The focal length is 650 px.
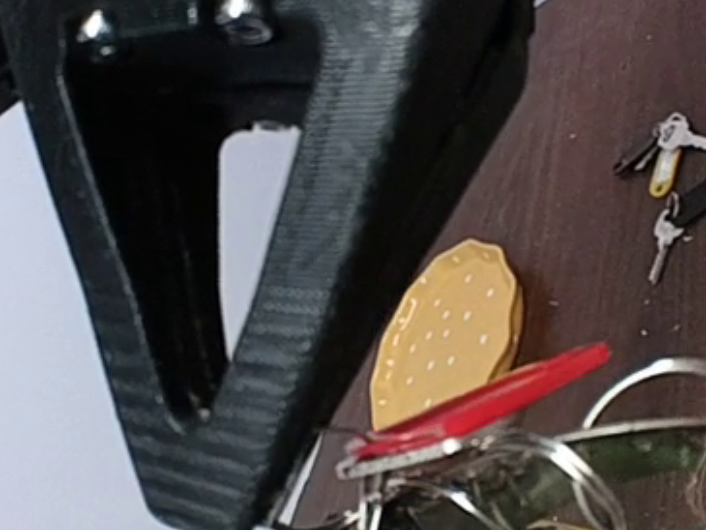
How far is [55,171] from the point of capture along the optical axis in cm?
7.7

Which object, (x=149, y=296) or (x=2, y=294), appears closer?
(x=149, y=296)

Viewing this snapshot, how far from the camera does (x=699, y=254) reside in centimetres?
36.6

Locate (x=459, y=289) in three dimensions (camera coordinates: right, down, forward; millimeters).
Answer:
(97, 22, 590)

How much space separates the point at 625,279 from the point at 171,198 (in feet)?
1.287

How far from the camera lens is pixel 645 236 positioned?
418mm

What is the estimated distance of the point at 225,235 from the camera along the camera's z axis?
0.733 m

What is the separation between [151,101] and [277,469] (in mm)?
53

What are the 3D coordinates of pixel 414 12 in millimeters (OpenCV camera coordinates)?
(6, -23, 56)

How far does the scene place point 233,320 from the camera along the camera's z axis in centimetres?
71.7

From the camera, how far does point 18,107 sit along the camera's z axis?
648 millimetres

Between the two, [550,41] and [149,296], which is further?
[550,41]

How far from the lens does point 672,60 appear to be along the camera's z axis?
1.517 ft

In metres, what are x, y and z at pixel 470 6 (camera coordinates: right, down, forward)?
(0.011, -0.025, 0.058)

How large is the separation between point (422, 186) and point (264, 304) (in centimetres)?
2.1

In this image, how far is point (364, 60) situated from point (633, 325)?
0.385 m

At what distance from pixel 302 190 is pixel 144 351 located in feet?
0.096

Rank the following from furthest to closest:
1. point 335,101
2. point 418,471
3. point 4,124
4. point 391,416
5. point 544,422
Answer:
1. point 4,124
2. point 391,416
3. point 544,422
4. point 418,471
5. point 335,101

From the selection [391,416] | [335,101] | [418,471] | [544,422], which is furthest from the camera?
[391,416]

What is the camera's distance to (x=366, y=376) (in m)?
0.696

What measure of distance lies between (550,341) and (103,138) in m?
0.429

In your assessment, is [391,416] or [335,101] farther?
[391,416]

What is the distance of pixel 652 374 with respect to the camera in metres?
0.352
